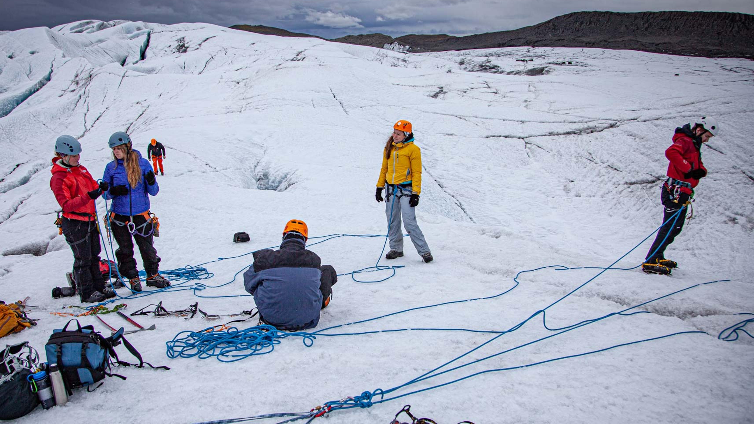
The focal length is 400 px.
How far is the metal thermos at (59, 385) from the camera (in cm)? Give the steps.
Opposite edges: (53, 364), (63, 405)
True size across the view ≈ 29.6 cm
Apparent size = sqrt((63 - 53)^2 + (405 - 364)^2) = 42 px
Depth = focal length * true size / apparent size = 400 * 29.6 / 42 = 281.9 cm
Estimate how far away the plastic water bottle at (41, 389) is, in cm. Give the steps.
Opposite edges: (38, 369), (51, 407)
True size across the view ≈ 27.9 cm
Apparent size = sqrt((51 - 38)^2 + (407 - 369)^2) = 40 px
Depth = focal length * true size / apparent size = 400 * 27.9 / 40 = 279.0 cm
